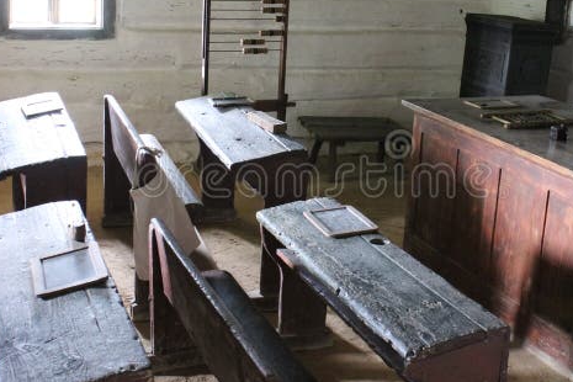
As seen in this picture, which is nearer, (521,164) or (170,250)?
(170,250)

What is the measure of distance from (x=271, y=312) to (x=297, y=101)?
124 inches

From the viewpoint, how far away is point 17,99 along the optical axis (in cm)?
615

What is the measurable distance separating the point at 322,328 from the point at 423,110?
1.51m

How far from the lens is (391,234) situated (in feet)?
20.1

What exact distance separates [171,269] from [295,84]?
14.4 feet

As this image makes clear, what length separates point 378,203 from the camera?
682 cm

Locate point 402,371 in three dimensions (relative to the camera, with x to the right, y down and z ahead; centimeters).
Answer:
(40, 63, 312)

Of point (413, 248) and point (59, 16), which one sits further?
point (59, 16)

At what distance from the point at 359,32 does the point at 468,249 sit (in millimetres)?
3312

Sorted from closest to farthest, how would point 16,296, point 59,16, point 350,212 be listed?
point 16,296 → point 350,212 → point 59,16

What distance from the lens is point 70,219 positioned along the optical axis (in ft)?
12.8

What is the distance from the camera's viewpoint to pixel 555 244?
14.4 feet

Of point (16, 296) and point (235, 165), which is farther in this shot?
point (235, 165)

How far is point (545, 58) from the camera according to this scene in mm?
7167

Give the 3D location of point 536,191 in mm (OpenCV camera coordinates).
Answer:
(1264, 3, 4482)

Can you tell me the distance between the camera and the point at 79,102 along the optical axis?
23.4ft

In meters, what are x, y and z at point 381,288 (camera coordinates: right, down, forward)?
(0.37, 0.38, 3.52)

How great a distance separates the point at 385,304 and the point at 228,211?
9.86ft

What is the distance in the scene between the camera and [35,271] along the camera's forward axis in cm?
337

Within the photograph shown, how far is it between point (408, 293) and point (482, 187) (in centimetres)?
161

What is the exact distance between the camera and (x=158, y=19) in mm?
7133

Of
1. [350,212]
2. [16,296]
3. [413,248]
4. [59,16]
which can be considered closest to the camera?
[16,296]
